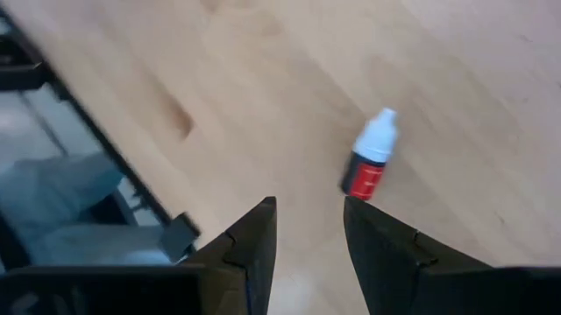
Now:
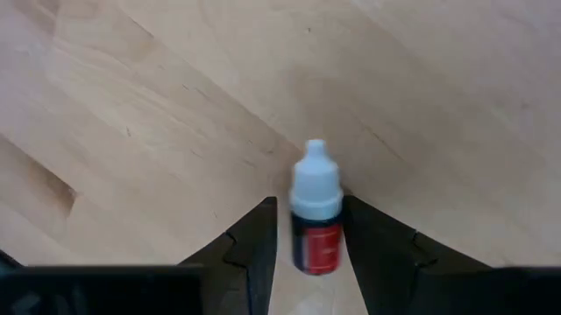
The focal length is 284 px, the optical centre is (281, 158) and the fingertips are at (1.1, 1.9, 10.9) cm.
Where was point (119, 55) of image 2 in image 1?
[255, 34]
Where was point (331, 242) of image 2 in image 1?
[374, 179]
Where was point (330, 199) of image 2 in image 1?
[385, 150]
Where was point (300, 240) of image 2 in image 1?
[352, 170]
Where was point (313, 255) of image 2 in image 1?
[358, 183]
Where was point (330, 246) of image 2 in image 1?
[372, 181]
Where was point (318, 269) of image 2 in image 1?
[357, 194]
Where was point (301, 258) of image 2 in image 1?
[348, 182]
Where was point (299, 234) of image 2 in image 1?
[353, 166]
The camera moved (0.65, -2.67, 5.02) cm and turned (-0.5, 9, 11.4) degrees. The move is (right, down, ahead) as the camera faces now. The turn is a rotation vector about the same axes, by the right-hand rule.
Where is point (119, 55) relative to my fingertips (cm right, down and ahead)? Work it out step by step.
In image 1: (255, 34)
Lens distortion: small
With the camera's turn undone = (255, 34) rotated by (0.5, -9, -11.4) degrees = (184, 39)
Shift in x = 184 − 119 = 65 px
Pixels from centre = 184 − 281 = -97 px
Depth = (focal length × move right − pixels from centre × move ahead) ÷ shift = (284 × 0.65 − (-97) × 5.02) ÷ 65 = (184.6 − (-486.94)) ÷ 65 = 671.54 ÷ 65 = 10.3 cm
Right of the camera = (x − centre x) × depth ÷ focal length = (119 − 281) × 10.3 ÷ 284 = -5.9 cm
Down from the camera = (y − centre y) × depth ÷ focal length = (55 − 158) × 10.3 ÷ 284 = -3.7 cm
From the fingertips = (right, down, depth) − fingertips = (-5.9, -3.7, 10.3) − (1.1, 1.9, 10.9) = (-7.0, -5.6, -0.6) cm
Between the fingers? no
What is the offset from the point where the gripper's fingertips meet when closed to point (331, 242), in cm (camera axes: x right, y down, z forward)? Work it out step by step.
In image 1: (374, 179)
Lens distortion: small
With the camera's turn undone = (374, 179) rotated by (0.5, -9, -11.4) degrees = (329, 162)
Shift in y = 162 − 242 = -80 px
Pixels from centre = 162 − 158 = 4 px
Depth = (focal length × move down − pixels from centre × move ahead) ÷ shift = (284 × (-2.67) − 4 × 5.02) ÷ (-80) = (-758.28 − 20.08) ÷ (-80) = -778.36 ÷ (-80) = 9.7 cm
Right of the camera = (x − centre x) × depth ÷ focal length = (331 − 281) × 9.7 ÷ 284 = 1.7 cm
Down from the camera = (y − centre y) × depth ÷ focal length = (242 − 158) × 9.7 ÷ 284 = 2.9 cm
From the fingertips = (right, down, depth) − fingertips = (1.7, 2.9, 9.7) − (1.1, 1.9, 10.9) = (0.6, 1.0, -1.2) cm
Between the fingers? yes
